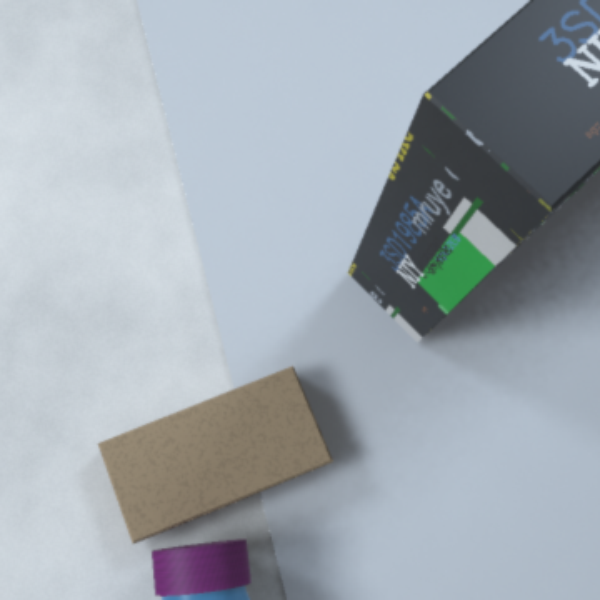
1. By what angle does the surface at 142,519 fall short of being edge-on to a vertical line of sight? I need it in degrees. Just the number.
90
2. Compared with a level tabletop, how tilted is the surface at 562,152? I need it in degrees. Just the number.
0
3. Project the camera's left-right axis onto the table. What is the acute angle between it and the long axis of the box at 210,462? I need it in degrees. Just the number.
23
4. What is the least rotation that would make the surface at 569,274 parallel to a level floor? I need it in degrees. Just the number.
0
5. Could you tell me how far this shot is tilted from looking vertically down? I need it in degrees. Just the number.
15
